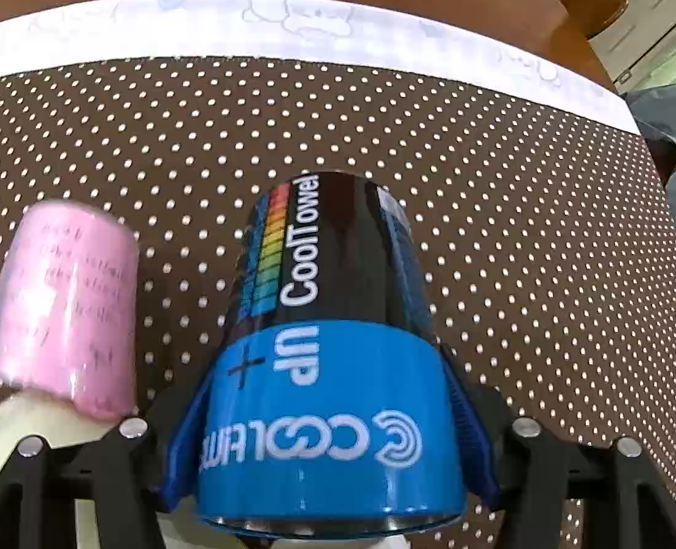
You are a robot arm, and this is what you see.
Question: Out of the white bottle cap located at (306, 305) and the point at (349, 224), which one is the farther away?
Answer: I can't tell, because I don't see any white bottle cap.

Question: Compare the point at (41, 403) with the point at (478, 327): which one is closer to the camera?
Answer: Should be the point at (41, 403).

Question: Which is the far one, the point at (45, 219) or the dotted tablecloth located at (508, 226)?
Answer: The farther one is the dotted tablecloth located at (508, 226).

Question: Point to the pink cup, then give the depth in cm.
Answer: (67, 312), 10.3 centimetres

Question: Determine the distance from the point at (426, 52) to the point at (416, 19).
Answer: It comes to 4.7 centimetres.

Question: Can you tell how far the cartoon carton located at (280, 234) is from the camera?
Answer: I can't see the cartoon carton here.

